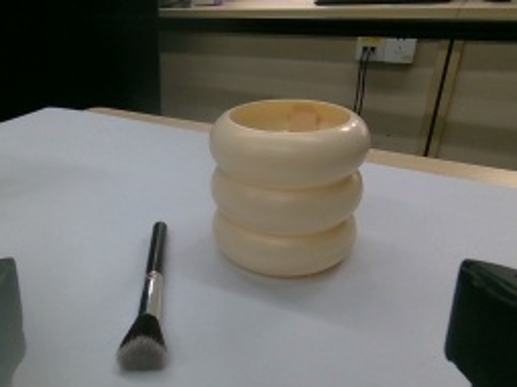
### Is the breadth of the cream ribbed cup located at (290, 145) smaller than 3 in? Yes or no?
no

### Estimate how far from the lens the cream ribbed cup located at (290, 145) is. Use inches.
Maybe 9.9 in.

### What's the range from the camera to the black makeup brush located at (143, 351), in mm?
Around 235 mm.

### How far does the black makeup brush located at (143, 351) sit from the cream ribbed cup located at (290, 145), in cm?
About 14.0 cm, straight-line.

